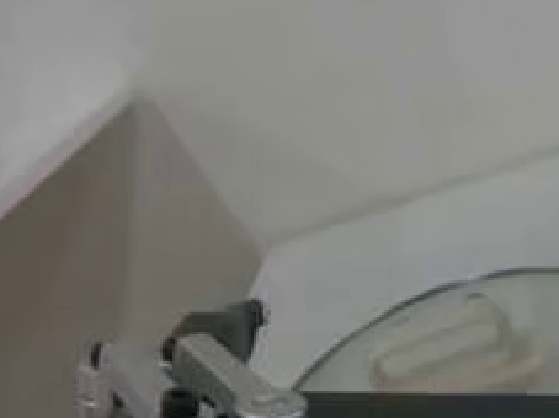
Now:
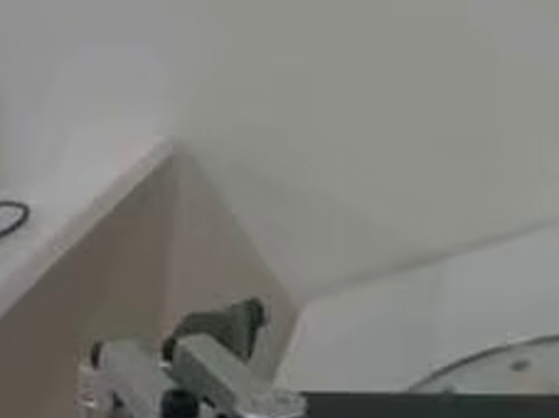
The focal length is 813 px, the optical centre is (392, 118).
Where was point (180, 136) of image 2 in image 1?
[139, 85]
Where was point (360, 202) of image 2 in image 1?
[321, 149]
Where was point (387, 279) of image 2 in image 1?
[349, 223]
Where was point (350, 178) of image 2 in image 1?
[311, 125]
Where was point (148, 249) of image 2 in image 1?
[112, 199]
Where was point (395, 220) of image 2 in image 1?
[356, 165]
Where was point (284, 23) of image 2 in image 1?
out of view
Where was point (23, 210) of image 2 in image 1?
out of view
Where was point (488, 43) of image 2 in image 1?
out of view
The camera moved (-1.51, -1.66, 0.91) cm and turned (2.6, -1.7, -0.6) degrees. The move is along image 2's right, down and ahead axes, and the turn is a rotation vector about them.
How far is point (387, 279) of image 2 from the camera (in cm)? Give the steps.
In image 1: (349, 223)
Lens distortion: small
Corrected for the turn = (349, 223) rotated by (-2.6, 1.7, 0.6) degrees = (372, 260)
Shift in y = 260 − 279 = -19 px
Pixels from centre = 260 − 118 = 142 px
Depth = (focal length × move down − pixels from centre × move ahead) ÷ shift = (813 × (-1.66) − 142 × 0.91) ÷ (-19) = (-1349.58 − 129.22) ÷ (-19) = -1478.8 ÷ (-19) = 77.8 cm
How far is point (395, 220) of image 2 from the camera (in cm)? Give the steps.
In image 1: (356, 165)
Lens distortion: small
Corrected for the turn = (356, 165) rotated by (-2.6, 1.7, 0.6) degrees = (379, 202)
Shift in y = 202 − 220 = -18 px
Pixels from centre = 202 − 118 = 84 px
Depth = (focal length × move down − pixels from centre × move ahead) ÷ shift = (813 × (-1.66) − 84 × 0.91) ÷ (-18) = (-1349.58 − 76.44) ÷ (-18) = -1426.02 ÷ (-18) = 79.2 cm
